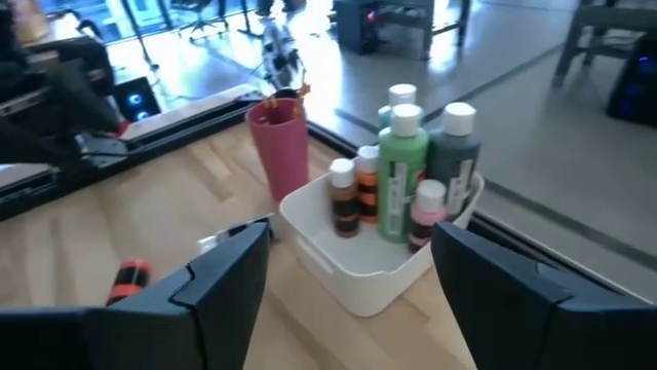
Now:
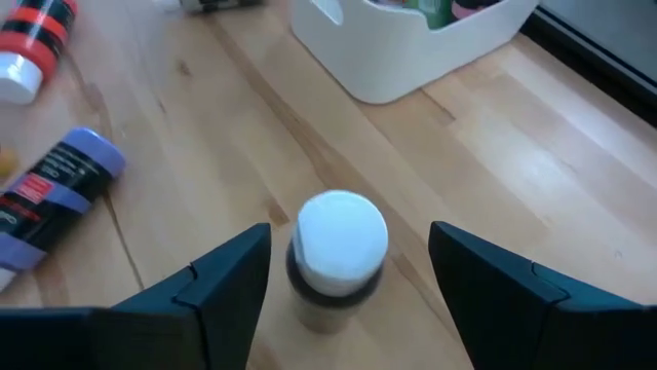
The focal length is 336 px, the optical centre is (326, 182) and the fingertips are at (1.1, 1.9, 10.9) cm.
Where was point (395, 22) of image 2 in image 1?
[367, 280]
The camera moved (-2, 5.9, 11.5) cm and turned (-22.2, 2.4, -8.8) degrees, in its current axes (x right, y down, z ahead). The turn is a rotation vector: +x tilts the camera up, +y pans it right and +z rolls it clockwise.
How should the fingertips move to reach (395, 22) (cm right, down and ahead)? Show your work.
In image 1: (367, 280)
Lens distortion: small
With the camera's turn undone = (367, 280) rotated by (22.2, -2.4, 8.8) degrees = (346, 151)
Disparity in y = 151 - 22 = 129 px
Pixels from centre = 151 - 182 = -31 px
Depth = (focal length * move down - pixels from centre * move ahead) / disparity = (336 * 5.9 - (-31) * 11.5) / 129 = (1982.4 - (-356.5)) / 129 = 2338.9 / 129 = 18.1 cm
Right of the camera = (x - centre x) * depth / focal length = (395 - 326) * 18.1 / 336 = 3.7 cm
Down from the camera = (y - centre y) * depth / focal length = (22 - 182) * 18.1 / 336 = -8.6 cm
Offset = (right, down, depth) - fingertips = (3.7, -8.6, 18.1) - (1.1, 1.9, 10.9) = (2.6, -10.5, 7.2) cm
Between the fingers? no
